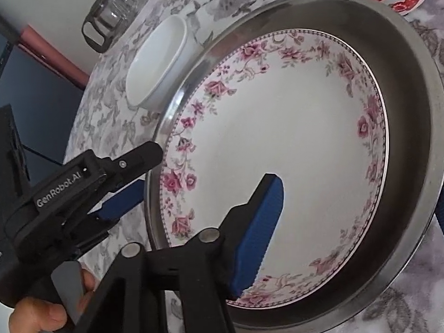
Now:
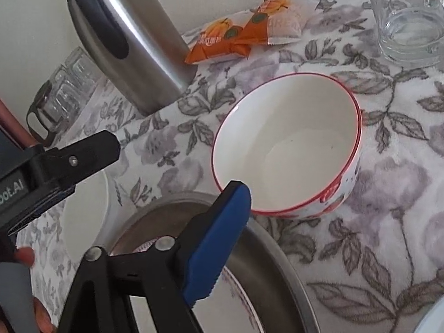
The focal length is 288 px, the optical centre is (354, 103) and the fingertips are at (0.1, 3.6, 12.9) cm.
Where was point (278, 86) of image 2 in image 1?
out of view
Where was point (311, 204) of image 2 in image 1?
out of view
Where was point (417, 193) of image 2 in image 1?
out of view
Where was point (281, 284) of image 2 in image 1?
[390, 35]
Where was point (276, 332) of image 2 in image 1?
[384, 86]
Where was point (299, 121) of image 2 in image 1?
out of view
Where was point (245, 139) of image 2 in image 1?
out of view
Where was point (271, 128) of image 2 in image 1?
out of view
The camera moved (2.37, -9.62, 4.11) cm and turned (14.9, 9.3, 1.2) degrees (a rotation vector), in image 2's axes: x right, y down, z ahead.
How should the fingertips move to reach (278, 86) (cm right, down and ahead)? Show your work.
In image 1: out of view, so can't triangulate
Depth by eye ~ 23.0 cm
Right of the camera = (x - centre x) * depth / focal length = (278 - 354) * 23.0 / 288 = -6.1 cm
Down from the camera = (y - centre y) * depth / focal length = (86 - 103) * 23.0 / 288 = -1.4 cm
Offset = (right, down, depth) - fingertips = (-6.1, -1.4, 23.0) - (0.1, 3.6, 12.9) = (-6.2, -5.0, 10.1) cm
Between the fingers? no
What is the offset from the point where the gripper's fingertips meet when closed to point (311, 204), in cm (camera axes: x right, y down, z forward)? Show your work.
In image 1: out of view, so can't triangulate
Depth by eye ~ 15.9 cm
Right of the camera ~ -2.5 cm
Down from the camera ~ 5.8 cm
Offset = (right, down, depth) - fingertips = (-2.5, 5.8, 15.9) - (0.1, 3.6, 12.9) = (-2.6, 2.2, 3.0) cm
Between the fingers? no
